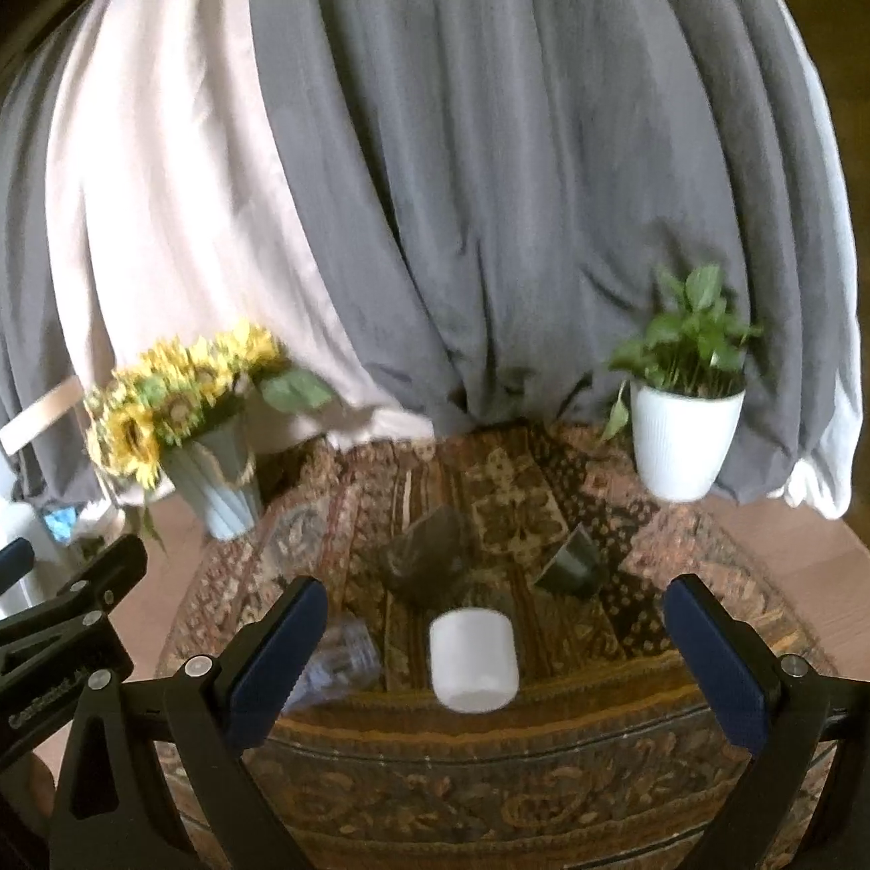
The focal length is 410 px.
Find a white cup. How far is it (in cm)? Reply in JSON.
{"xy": [473, 660], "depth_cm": 27.1}
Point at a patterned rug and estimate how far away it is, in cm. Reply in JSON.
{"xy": [490, 790], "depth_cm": 22.6}
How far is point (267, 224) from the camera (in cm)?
42.4
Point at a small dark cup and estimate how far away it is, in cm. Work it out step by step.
Location: (573, 566)
Opposite edges: (559, 594), (597, 546)
Apparent span = sqrt((597 - 559)**2 + (594 - 546)**2) = 61 px
Physical span ~ 5.7 cm
Depth = focal length * physical span / apparent span = 410 * 5.7 / 61 = 38.3 cm
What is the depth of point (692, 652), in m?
0.086
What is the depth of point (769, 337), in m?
0.370
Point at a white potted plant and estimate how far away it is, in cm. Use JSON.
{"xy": [684, 436], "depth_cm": 41.8}
